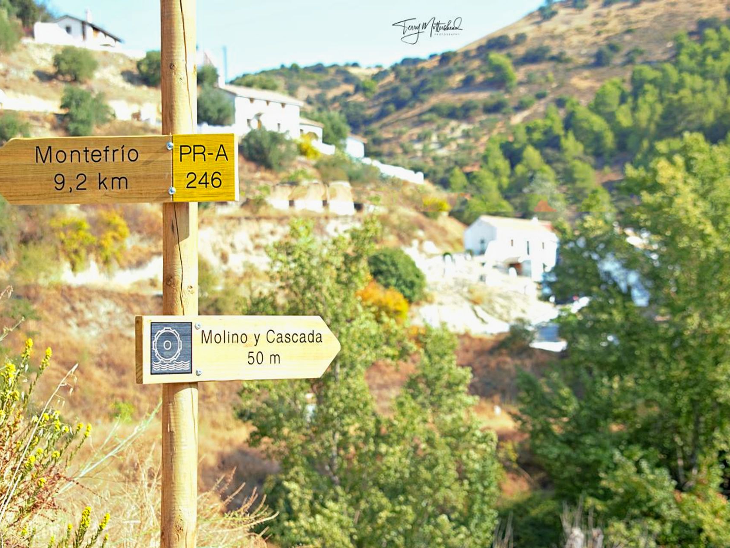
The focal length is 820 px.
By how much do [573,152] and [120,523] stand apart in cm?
6045

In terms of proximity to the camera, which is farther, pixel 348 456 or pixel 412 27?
pixel 348 456

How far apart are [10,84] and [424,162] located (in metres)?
38.8

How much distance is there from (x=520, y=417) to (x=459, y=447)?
4.33 meters

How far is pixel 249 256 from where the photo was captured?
89.7ft

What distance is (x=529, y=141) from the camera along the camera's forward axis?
6606 centimetres

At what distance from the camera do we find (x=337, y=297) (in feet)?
39.6

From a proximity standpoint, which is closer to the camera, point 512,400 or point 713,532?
point 713,532

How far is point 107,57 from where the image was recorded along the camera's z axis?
125 feet

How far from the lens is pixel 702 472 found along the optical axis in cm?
1415

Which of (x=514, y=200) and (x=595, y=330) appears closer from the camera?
(x=595, y=330)

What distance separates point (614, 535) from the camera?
12.6 meters

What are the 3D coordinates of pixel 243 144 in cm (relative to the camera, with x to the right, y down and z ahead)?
(-520, -555, 3506)

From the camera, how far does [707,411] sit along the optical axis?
47.9ft

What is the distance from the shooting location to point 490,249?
37.7m

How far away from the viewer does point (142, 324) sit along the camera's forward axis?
261 cm

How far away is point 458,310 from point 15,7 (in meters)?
24.7

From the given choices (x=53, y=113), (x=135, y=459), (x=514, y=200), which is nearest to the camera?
(x=135, y=459)

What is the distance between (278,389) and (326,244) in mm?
2380

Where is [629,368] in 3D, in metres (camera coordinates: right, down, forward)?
(5.02, 1.79, 15.50)

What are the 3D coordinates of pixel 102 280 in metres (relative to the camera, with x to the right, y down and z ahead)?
(-7.57, 0.17, 23.65)

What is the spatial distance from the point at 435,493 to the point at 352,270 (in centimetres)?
343

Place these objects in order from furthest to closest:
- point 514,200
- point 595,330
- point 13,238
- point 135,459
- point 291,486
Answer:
point 514,200 → point 13,238 → point 595,330 → point 291,486 → point 135,459
